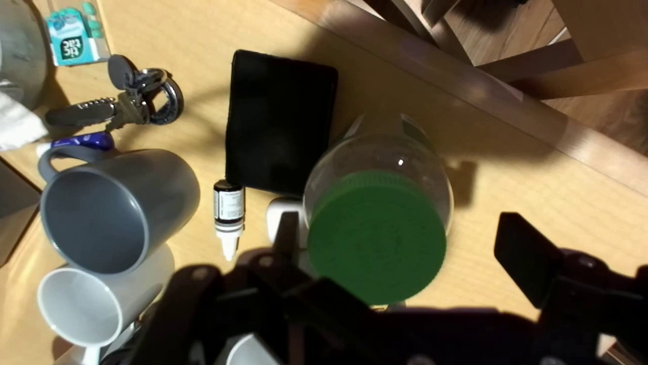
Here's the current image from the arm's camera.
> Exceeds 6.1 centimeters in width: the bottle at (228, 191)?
no
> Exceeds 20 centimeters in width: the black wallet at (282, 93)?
no
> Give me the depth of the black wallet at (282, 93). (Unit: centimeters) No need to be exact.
roughly 29 centimeters
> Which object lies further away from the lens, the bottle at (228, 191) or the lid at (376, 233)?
the bottle
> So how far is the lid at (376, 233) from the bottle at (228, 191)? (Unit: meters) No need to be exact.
roughly 0.20 meters
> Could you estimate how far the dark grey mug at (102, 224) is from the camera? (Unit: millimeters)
roughly 319 millimeters
